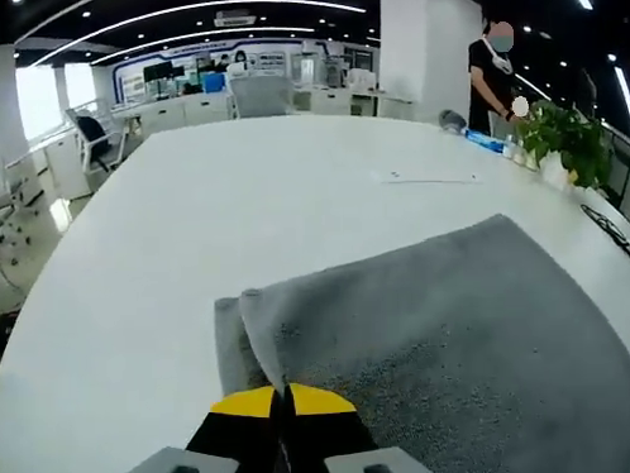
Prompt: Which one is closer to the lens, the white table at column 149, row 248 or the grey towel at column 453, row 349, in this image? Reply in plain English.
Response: The grey towel is nearer.

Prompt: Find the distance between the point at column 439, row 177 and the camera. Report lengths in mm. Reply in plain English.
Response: The depth is 401mm.

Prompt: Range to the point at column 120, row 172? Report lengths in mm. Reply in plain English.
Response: Its depth is about 402mm.

